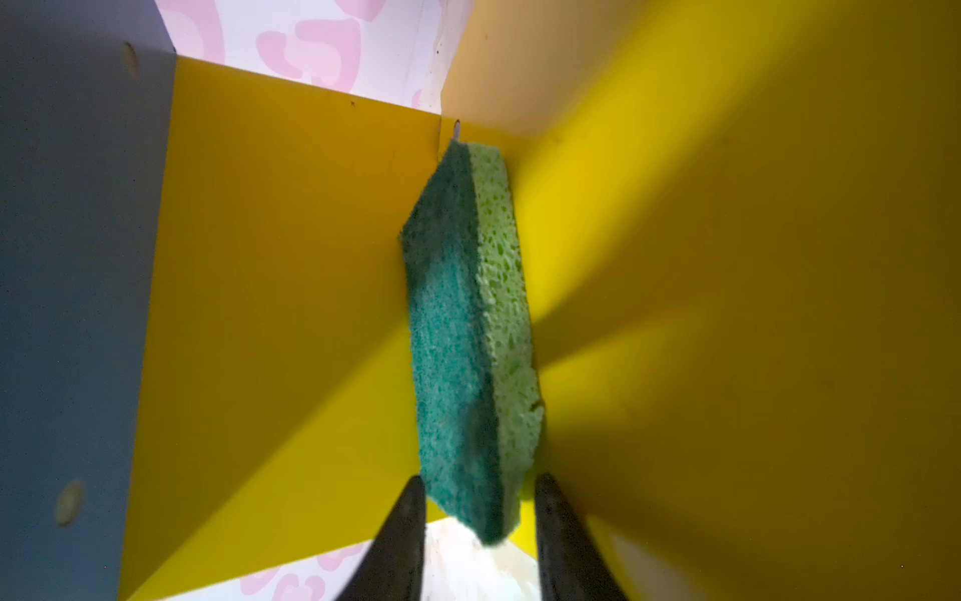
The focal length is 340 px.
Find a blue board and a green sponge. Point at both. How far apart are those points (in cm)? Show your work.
Blue board: pixel (85, 98), depth ≈ 9.3 cm
Green sponge: pixel (475, 376), depth ≈ 9.5 cm
Difference across the image ≈ 13.0 cm
Depth difference = 9.5 - 9.3 = 0.2 cm
Total distance = √(difference across the image² + depth difference²) = √(13.0² + 0.2²) = 13.0 cm
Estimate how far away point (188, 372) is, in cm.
12.3
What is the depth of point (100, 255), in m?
0.10
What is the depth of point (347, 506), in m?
0.13
